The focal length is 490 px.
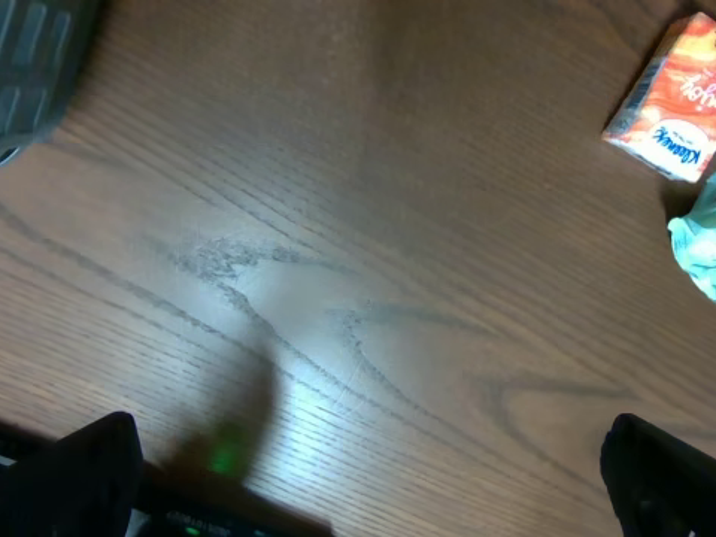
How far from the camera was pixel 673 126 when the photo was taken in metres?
0.254

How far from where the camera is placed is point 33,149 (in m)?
0.288

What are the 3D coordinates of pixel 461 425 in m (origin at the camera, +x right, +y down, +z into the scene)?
(0.074, 0.112, 0.341)

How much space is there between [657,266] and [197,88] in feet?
1.002

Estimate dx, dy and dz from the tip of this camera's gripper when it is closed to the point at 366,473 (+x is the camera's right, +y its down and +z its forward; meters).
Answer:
(0.005, 0.116, 0.257)

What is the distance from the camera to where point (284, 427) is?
1.119 ft

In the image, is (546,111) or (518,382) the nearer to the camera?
(546,111)

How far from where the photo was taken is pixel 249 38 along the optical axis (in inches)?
10.66

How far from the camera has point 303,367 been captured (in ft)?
1.077

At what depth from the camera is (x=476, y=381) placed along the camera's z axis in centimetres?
33.1

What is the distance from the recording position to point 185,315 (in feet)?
1.042

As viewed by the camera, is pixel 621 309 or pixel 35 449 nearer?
pixel 621 309

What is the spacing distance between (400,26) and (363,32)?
0.069 feet

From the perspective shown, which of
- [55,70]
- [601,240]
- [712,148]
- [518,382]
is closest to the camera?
[55,70]

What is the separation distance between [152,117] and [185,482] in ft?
0.834

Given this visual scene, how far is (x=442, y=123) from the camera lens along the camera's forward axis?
0.284 meters

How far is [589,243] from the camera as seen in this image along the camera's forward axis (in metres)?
0.304

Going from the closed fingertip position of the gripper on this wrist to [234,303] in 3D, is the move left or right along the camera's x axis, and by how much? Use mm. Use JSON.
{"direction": "left", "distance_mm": 81}

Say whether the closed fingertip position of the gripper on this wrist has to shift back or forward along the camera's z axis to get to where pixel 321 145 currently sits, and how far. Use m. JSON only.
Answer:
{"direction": "forward", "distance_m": 0.192}

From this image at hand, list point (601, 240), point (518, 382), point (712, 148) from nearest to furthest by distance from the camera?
1. point (712, 148)
2. point (601, 240)
3. point (518, 382)

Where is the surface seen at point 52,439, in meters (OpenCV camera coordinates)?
(-0.215, 0.120, 0.343)

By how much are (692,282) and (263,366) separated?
0.953ft

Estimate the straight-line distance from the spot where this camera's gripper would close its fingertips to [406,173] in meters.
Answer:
0.219

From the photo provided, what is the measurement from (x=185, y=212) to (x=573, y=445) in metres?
0.312

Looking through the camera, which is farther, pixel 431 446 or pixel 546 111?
pixel 431 446

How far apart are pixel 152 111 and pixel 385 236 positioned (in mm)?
155

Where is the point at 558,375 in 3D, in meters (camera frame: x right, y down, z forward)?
(0.139, 0.074, 0.330)
